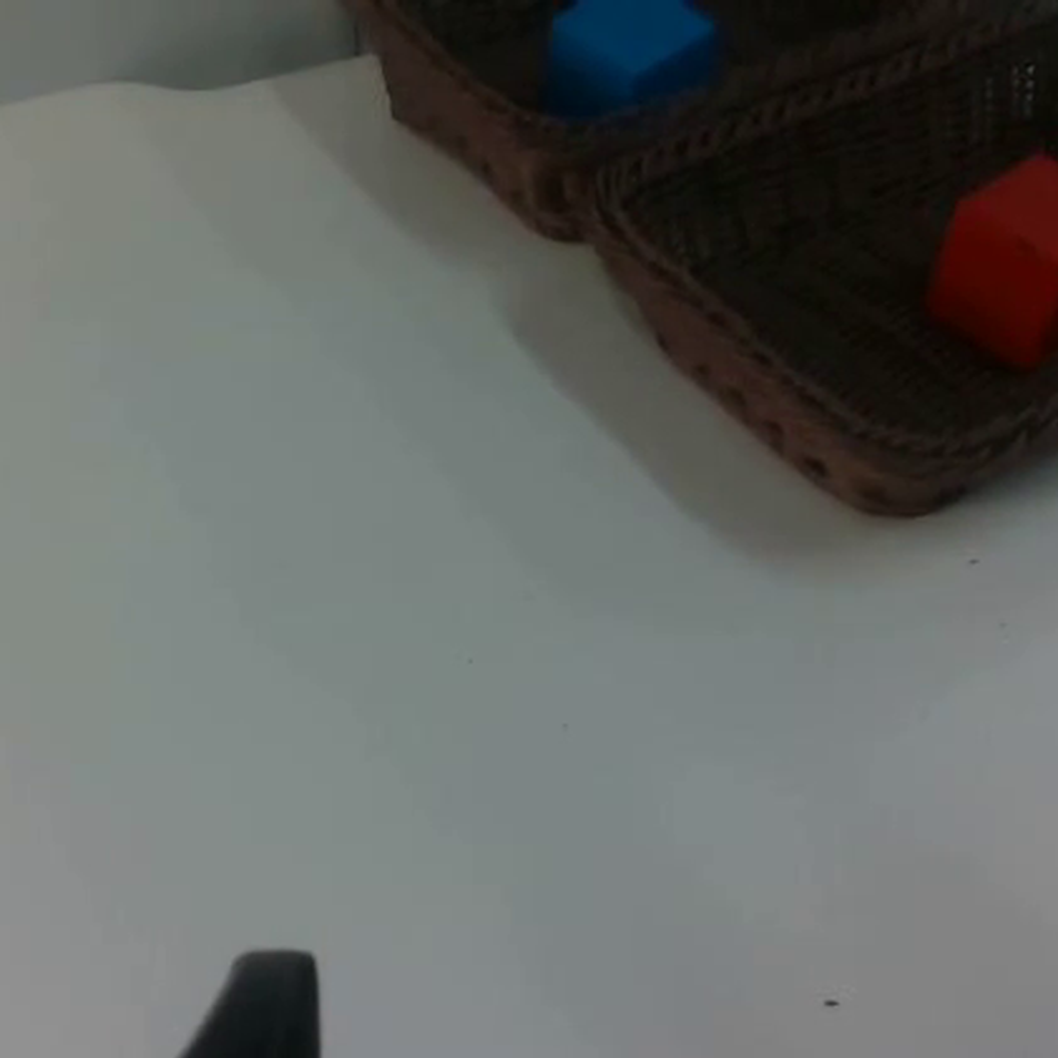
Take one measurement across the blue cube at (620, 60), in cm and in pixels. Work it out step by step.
Physical size ≈ 6.9 cm
Opposite edges: (546, 60), (714, 60)
Size in pixels = 714 - 546 = 168 px
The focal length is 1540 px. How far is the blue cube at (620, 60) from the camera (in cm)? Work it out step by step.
Distance from the camera = focal length × physical size / size in pixels = 1540 × 6.9 / 168 = 63.2 cm
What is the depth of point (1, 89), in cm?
73.3
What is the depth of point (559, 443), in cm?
58.0
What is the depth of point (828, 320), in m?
0.597
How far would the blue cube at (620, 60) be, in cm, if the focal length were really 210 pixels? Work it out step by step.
Distance from the camera = focal length × physical size / size in pixels = 210 × 6.9 / 168 = 8.6 cm
